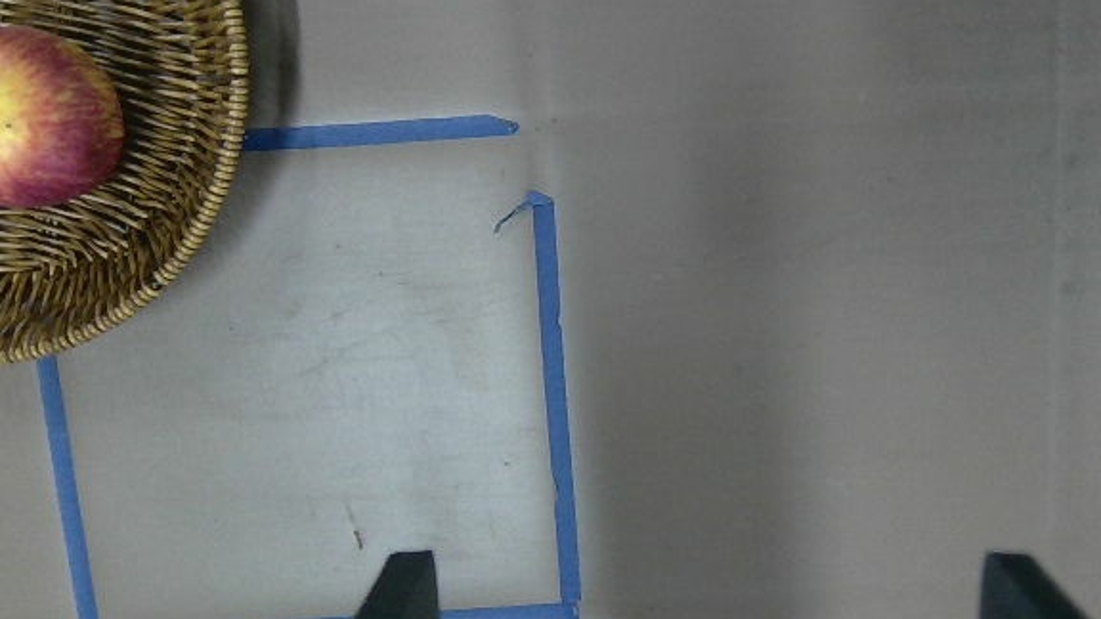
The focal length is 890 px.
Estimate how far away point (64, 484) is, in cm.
42.9
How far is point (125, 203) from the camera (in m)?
0.400
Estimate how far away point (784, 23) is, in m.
0.395
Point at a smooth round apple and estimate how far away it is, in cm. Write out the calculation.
Location: (62, 115)
Opposite edges: (62, 39), (62, 201)
Apparent size = 201 - 39 = 162 px
Real size ≈ 6.4 cm
Depth = focal length × real size / apparent size = 890 × 6.4 / 162 = 35.2 cm
